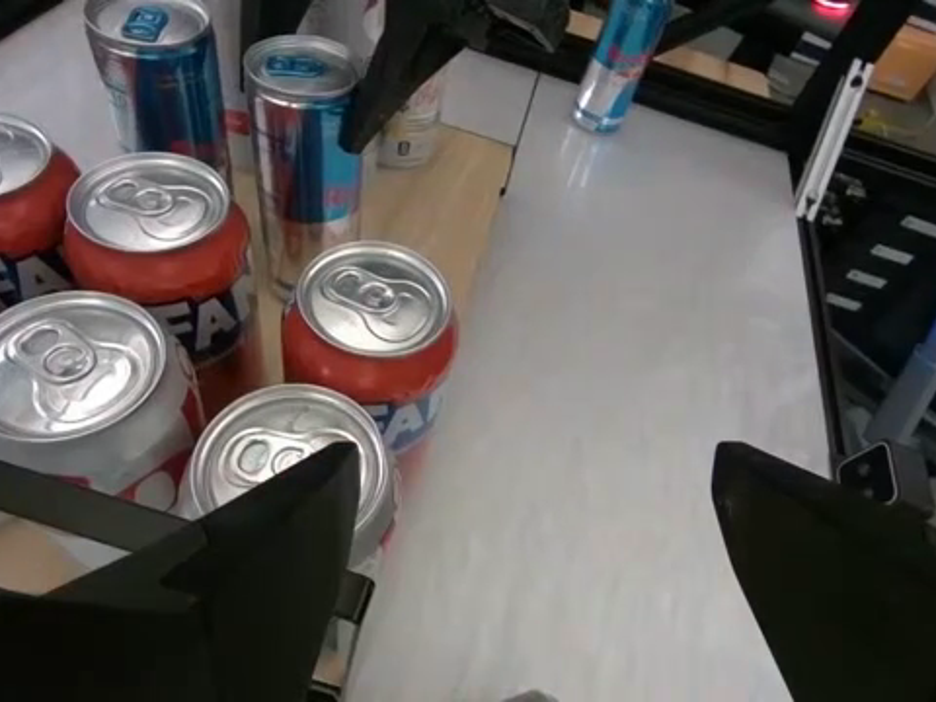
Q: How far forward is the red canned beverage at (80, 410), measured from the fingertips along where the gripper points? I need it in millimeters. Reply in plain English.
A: Something like 69 mm.
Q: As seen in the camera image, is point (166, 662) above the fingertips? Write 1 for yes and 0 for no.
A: 0.
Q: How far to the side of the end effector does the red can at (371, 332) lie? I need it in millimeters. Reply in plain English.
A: That's 46 mm to the left.
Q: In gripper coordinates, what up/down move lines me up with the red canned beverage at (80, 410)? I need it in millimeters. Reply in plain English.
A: It's 21 mm down.
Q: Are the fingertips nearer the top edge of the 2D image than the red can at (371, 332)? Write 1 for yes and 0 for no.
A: 0.
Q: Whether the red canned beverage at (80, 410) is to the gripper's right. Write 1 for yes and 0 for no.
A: 0
